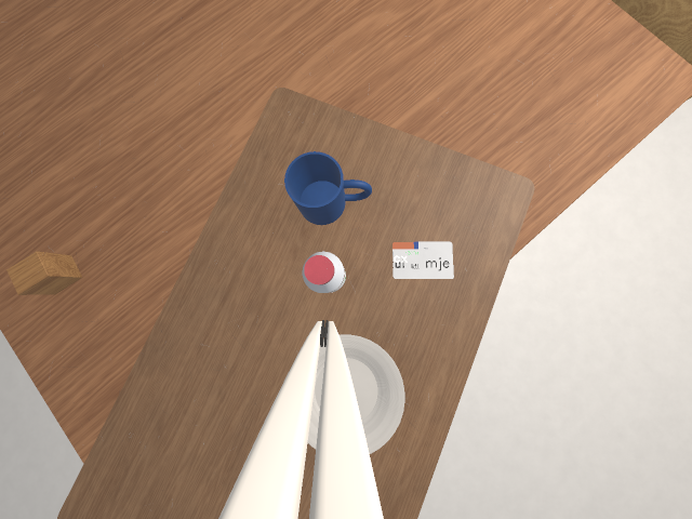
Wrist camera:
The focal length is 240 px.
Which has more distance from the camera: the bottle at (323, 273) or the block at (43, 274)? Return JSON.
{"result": "block"}
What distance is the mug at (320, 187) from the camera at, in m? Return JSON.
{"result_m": 0.363}
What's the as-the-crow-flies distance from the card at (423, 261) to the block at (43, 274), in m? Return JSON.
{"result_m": 0.517}
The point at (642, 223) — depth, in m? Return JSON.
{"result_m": 1.124}
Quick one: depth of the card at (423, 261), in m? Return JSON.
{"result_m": 0.348}
